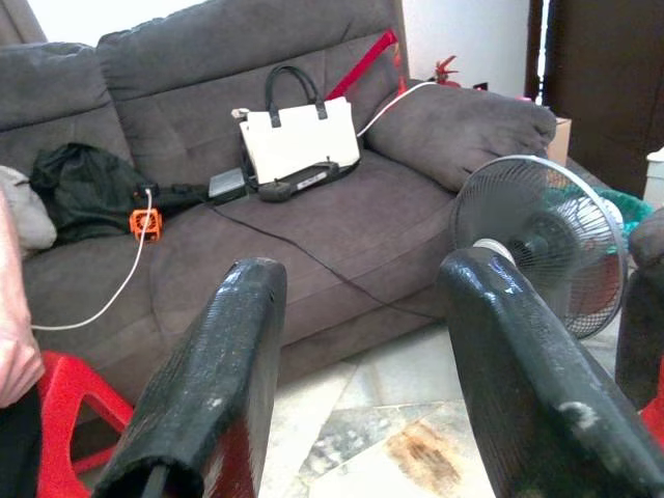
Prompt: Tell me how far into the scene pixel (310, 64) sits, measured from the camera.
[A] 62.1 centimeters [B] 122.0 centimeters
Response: B

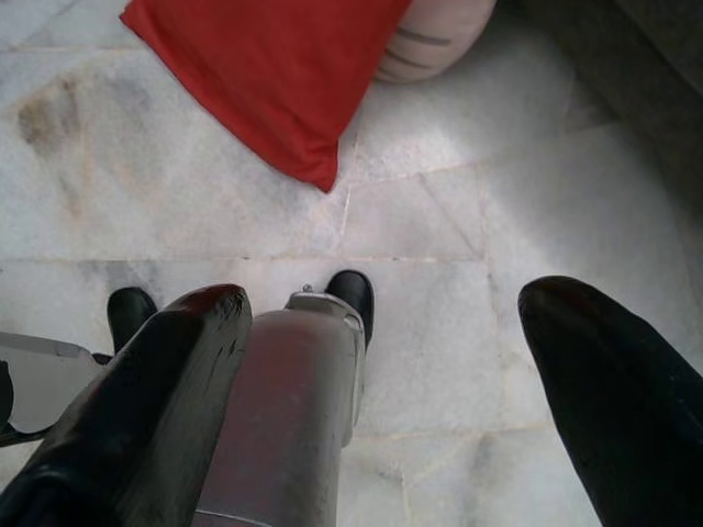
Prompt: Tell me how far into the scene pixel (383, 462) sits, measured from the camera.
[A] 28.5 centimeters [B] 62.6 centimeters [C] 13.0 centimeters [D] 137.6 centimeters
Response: B

